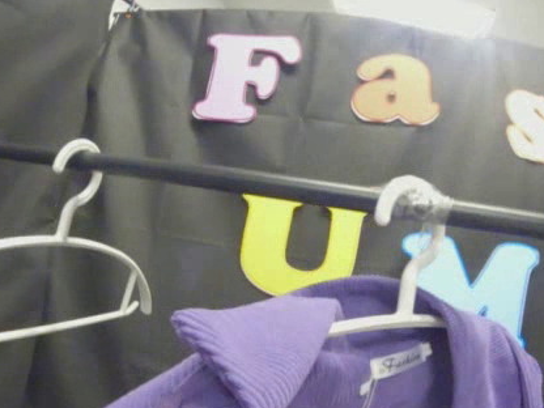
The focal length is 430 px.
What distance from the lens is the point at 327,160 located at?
1102 millimetres

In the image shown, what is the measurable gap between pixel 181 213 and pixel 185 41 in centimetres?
66.6

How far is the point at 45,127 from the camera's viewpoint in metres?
1.07

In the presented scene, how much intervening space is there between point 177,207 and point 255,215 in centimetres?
21.4

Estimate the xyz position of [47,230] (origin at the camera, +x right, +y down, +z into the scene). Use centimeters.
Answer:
(-62.7, 8.9, 105.1)

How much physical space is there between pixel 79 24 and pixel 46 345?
3.867ft

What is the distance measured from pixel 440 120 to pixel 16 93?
1.20 metres

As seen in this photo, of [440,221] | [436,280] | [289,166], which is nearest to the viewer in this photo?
[440,221]

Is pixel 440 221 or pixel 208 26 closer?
pixel 440 221

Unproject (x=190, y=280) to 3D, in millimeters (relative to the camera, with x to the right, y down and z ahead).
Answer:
(-203, 222, 1028)

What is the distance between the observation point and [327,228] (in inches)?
40.38

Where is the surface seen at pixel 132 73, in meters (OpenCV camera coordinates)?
(-0.438, -0.486, 1.243)

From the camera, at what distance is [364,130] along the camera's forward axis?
111.6cm

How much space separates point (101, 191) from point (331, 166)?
0.64 m

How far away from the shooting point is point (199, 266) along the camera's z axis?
103.8 cm

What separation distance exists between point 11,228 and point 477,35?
1607 millimetres

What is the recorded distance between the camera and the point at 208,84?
3.960 feet

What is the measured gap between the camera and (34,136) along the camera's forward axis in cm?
103.4

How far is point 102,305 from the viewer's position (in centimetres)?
101.7

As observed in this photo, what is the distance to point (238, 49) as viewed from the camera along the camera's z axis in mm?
1221

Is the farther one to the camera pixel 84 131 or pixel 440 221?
pixel 84 131

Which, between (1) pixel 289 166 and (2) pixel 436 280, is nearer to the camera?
(2) pixel 436 280

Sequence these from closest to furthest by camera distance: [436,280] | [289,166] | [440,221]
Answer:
[440,221] → [436,280] → [289,166]
